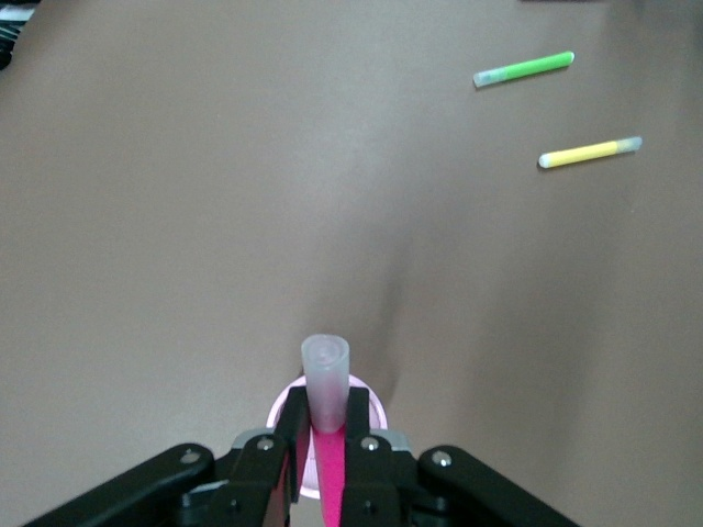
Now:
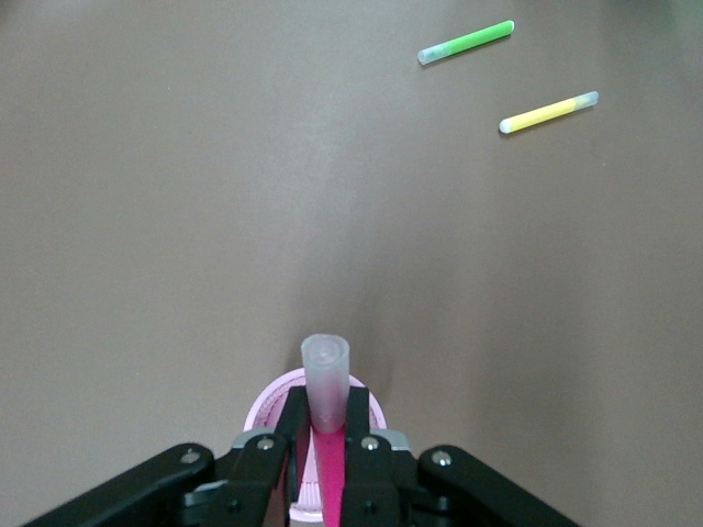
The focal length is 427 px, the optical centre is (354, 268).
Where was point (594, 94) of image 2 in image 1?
[638, 140]
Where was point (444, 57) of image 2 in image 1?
[499, 82]
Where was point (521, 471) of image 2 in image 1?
hidden
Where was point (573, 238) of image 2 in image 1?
[587, 280]
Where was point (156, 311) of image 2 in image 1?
[200, 289]
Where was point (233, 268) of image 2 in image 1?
[271, 261]
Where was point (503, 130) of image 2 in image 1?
[542, 164]
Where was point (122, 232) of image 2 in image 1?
[177, 213]
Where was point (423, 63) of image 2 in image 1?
[477, 85]
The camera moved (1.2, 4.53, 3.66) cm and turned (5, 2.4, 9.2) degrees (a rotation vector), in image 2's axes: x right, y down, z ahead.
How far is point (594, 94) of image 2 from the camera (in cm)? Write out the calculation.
Match in image 1: (638, 140)
Lens distortion: small
With the camera's turn undone = (638, 140) rotated by (-5, -2.4, -9.2) degrees = (586, 142)
Disparity in y = 142 - 94 = 48 px
Pixels from centre = 142 - 268 = -126 px
Depth = (focal length * move down - pixels from centre * move ahead) / disparity = (427 * 4.53 - (-126) * 3.66) / 48 = (1934.31 - (-461.16)) / 48 = 2395.47 / 48 = 49.9 cm
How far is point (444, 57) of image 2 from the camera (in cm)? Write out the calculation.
Match in image 1: (499, 82)
Lens distortion: small
With the camera's turn undone = (499, 82) rotated by (-5, -2.4, -9.2) degrees = (448, 108)
Disparity in y = 108 - 57 = 51 px
Pixels from centre = 108 - 268 = -160 px
Depth = (focal length * move down - pixels from centre * move ahead) / disparity = (427 * 4.53 - (-160) * 3.66) / 51 = (1934.31 - (-585.6)) / 51 = 2519.91 / 51 = 49.4 cm
